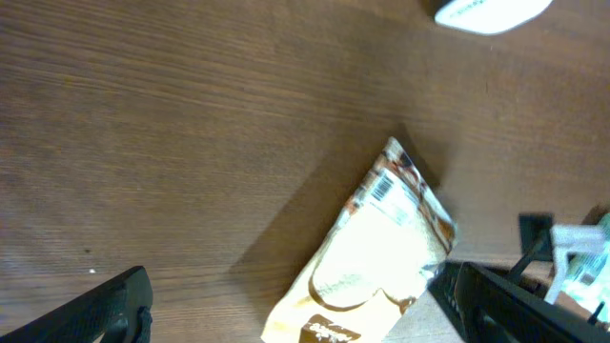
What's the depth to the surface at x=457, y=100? Depth: 33.1 centimetres.
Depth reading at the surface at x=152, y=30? 23.3 centimetres from the camera.
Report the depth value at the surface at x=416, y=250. I'd estimate 30.1 centimetres.
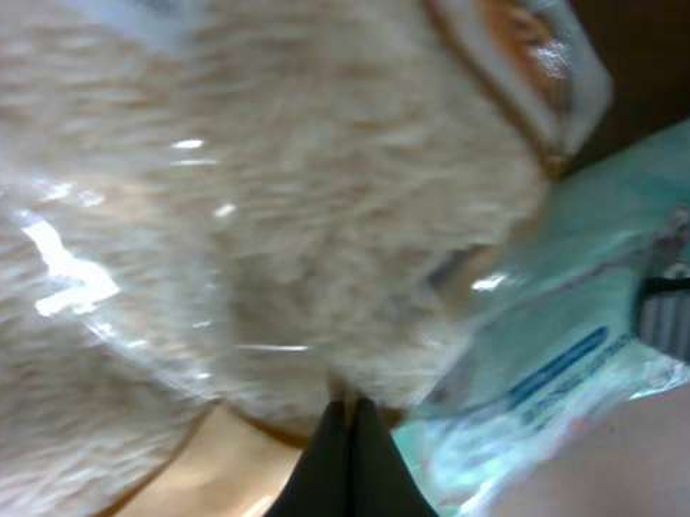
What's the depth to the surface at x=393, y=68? Depth: 9.6 centimetres.
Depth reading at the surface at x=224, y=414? 11.0 centimetres from the camera.
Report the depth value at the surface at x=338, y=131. I'd estimate 9.7 centimetres.
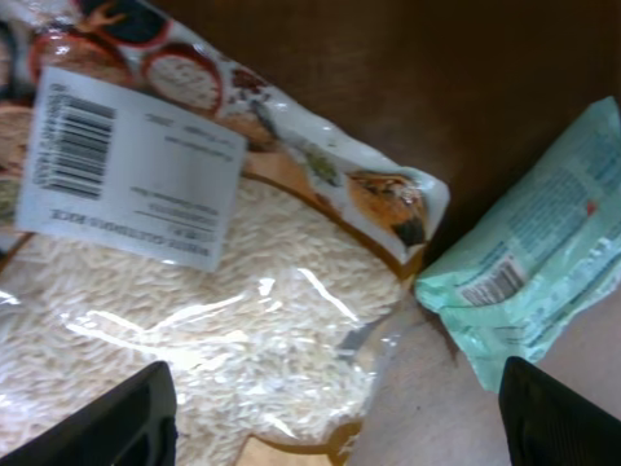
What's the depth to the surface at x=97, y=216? Depth: 11.1 centimetres.
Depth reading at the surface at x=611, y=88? 20.6 centimetres from the camera.
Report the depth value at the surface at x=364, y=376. I'd estimate 13.9 centimetres.
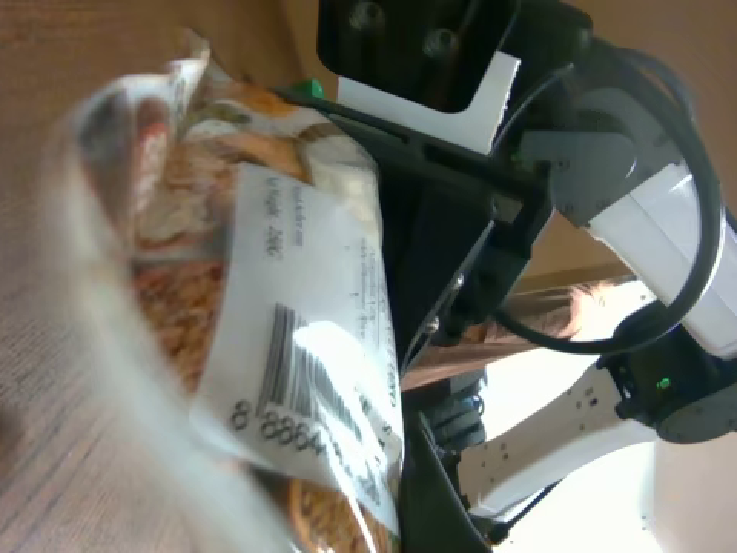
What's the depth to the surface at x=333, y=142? Depth: 13.0 centimetres.
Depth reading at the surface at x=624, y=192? 23.1 centimetres from the camera.
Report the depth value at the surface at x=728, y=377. I'd estimate 33.7 centimetres.
